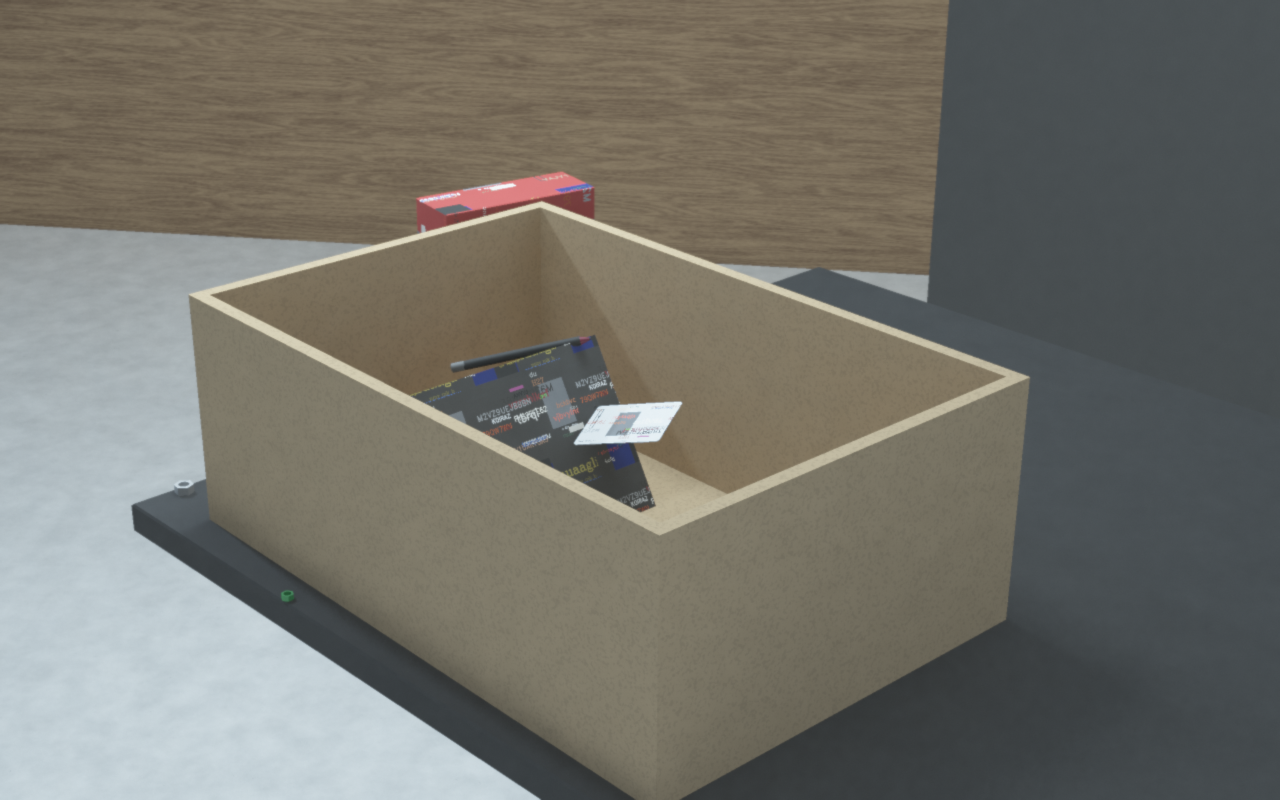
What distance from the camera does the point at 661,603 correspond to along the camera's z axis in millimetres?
1261

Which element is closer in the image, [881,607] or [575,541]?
[575,541]

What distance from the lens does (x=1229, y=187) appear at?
310.1cm

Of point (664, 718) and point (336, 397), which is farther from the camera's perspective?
point (336, 397)

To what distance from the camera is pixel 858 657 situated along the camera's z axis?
144.2 cm

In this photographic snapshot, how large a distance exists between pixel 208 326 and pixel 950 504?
0.65m

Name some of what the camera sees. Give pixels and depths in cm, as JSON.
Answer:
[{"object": "card", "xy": [628, 423], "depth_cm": 162.2}, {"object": "pen", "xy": [514, 354], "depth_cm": 166.3}]

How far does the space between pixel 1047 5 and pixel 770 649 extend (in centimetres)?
217.1

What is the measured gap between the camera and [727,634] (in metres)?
1.32

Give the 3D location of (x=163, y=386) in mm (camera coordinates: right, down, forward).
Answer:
(-1016, -29, 4023)

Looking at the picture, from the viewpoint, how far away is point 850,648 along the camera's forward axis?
1.43 meters

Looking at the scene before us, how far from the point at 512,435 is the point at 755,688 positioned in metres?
0.36

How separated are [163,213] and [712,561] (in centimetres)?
390.7

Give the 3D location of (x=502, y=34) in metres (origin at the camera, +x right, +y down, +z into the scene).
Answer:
(-0.336, -0.892, 4.603)

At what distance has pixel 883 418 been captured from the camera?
160.0 centimetres

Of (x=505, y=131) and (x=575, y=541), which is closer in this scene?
(x=575, y=541)

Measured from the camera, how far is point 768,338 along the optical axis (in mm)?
1679

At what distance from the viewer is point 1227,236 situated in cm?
312.8
